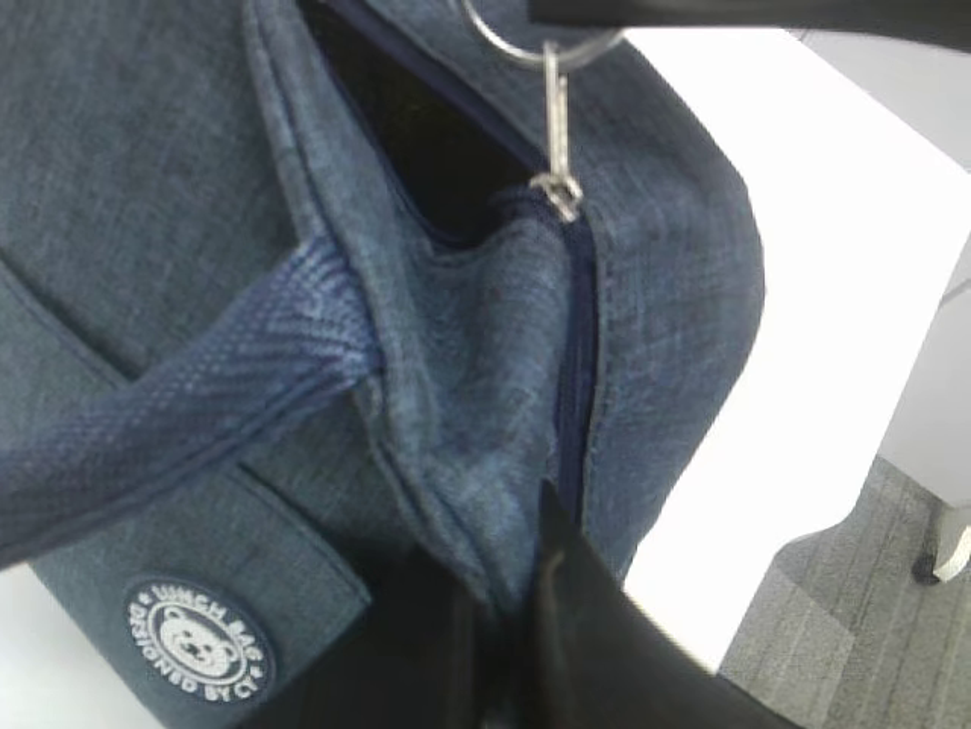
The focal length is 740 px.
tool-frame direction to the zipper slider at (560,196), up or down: up
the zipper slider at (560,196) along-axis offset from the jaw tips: 17 millimeters
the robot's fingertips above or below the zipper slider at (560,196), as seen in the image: below
